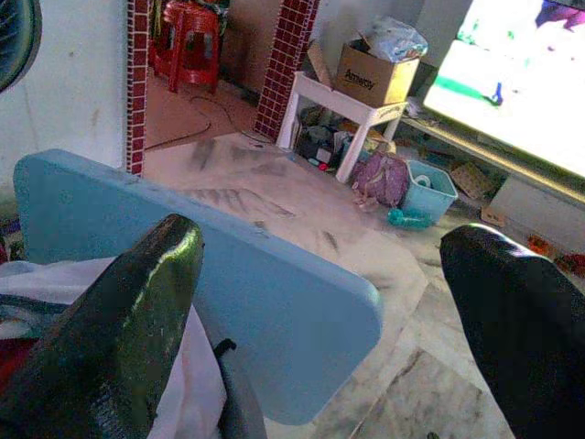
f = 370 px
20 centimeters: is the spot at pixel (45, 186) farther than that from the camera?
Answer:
Yes
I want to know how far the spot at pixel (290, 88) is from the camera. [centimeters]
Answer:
About 183.3 centimeters
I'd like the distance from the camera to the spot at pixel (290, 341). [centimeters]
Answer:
About 33.2 centimeters
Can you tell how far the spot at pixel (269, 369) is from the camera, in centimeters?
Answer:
About 34.9 centimeters
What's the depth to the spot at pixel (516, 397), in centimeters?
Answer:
About 7.1 centimeters
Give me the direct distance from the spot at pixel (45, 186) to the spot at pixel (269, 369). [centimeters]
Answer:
About 27.7 centimeters
